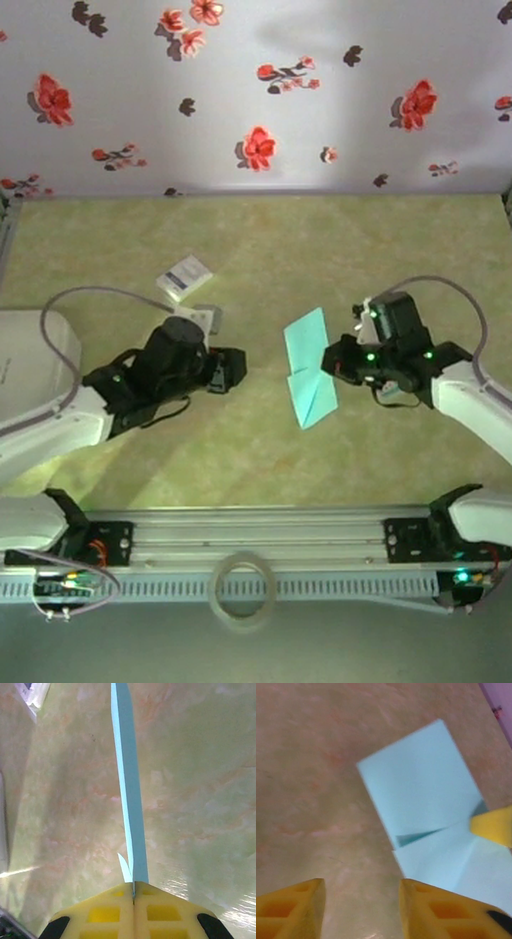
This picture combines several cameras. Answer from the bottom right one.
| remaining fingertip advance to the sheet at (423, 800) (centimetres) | 12.2 |
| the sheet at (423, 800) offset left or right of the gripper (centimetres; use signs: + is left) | -6.1 |
